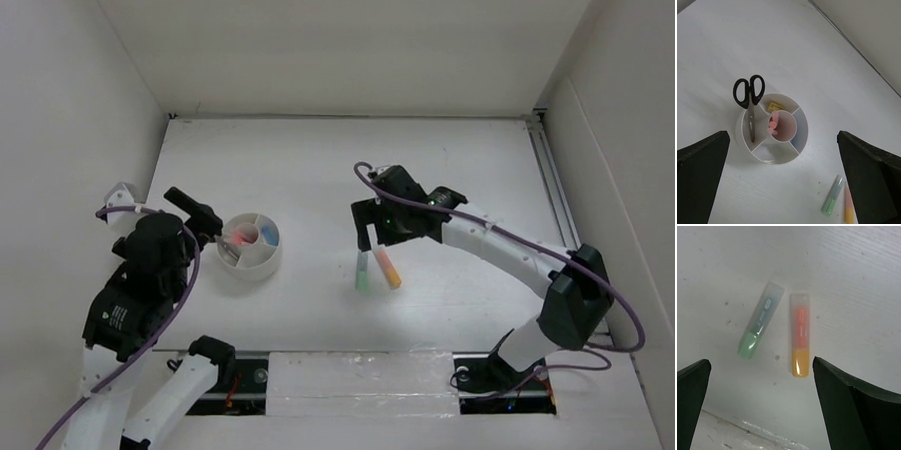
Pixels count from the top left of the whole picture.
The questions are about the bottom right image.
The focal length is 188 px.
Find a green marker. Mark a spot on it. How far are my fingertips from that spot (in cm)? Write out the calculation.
Where the fingertips would meet: at (761, 361), depth ≈ 14.9 cm
Green marker: at (759, 321), depth ≈ 25.8 cm
Forward = object depth - fingertip depth = 25.8 - 14.9 = 10.9 cm
Right of the fingertips ≈ -0.6 cm
Down from the fingertips ≈ -4.2 cm
Total distance = √(forward² + right² + down²) = √(10.9² + (-0.6)² + (-4.2)²) = 11.7 cm
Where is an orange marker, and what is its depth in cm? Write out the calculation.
Position in the image: (800, 334)
Edges: (799, 293), (801, 376)
Apparent size = √((801 - 799)² + (376 - 293)²) = 83 px
Actual size ≈ 11.8 cm
Distance from the camera = focal length × actual size / apparent size = 188 × 11.8 / 83 = 26.7 cm
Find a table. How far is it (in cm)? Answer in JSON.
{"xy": [861, 279], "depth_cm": 23.0}
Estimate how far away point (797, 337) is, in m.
0.262
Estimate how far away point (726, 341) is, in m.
0.289
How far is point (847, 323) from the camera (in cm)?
25.0
